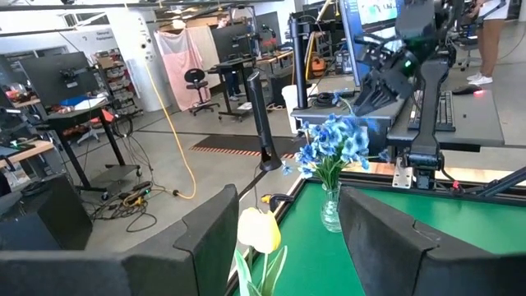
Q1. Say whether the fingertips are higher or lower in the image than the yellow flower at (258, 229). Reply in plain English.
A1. In the image, the fingertips appear higher than the yellow flower at (258, 229).

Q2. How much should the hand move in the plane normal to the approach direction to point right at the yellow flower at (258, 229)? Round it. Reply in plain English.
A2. To line the gripper up with the yellow flower at (258, 229) in its own frame, it should move 0.02 m left and 0.14 m down.

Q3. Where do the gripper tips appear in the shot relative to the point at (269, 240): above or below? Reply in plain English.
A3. The gripper tips appear above the point at (269, 240) in the shot.

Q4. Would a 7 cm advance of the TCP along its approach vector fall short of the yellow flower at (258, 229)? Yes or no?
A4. Yes.

